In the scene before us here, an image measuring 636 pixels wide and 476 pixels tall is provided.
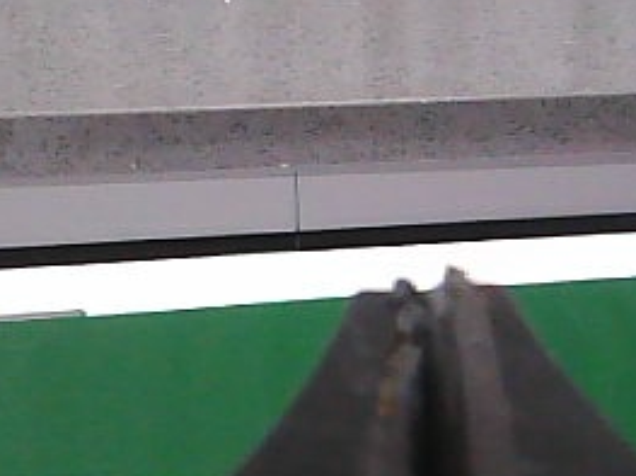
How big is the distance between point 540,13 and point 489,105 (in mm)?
154

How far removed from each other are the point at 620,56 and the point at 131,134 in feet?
0.966

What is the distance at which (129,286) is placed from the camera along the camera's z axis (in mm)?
682

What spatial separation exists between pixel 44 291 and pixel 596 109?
0.325 m

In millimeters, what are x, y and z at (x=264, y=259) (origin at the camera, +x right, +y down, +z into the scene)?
(-31, 12, 700)

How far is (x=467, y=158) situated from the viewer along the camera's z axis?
68.0 cm

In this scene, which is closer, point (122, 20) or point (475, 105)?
point (475, 105)

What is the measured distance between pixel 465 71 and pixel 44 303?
0.271 m

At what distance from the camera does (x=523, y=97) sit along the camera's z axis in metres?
0.659

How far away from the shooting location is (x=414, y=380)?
0.103 m

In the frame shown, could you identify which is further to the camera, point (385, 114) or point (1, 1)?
point (1, 1)

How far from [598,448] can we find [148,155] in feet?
1.983

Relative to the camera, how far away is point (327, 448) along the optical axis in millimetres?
87

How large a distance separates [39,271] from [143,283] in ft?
0.210

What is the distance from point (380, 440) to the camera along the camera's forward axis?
88 mm

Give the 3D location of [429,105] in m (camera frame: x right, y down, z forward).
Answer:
(0.062, -0.074, 0.662)

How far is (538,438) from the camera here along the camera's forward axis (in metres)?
0.087

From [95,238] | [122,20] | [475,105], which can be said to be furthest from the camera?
[122,20]

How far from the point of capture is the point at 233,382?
48.8cm

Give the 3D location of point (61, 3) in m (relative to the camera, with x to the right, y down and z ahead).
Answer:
(-0.178, -0.163, 0.829)

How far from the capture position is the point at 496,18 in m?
0.777

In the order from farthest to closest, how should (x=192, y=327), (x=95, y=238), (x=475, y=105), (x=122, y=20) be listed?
(x=122, y=20) → (x=95, y=238) → (x=475, y=105) → (x=192, y=327)

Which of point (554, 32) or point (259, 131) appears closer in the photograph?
point (259, 131)
